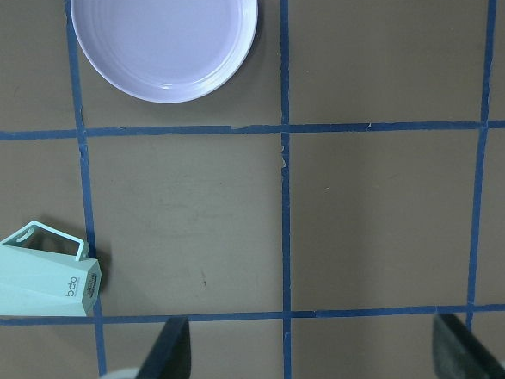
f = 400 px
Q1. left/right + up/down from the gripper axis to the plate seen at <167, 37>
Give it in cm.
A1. Shift 13.9 centimetres left and 19.0 centimetres up.

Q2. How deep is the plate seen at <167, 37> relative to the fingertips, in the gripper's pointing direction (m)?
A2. Approximately 0.317 metres.

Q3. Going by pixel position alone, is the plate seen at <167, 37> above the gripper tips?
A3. Yes.

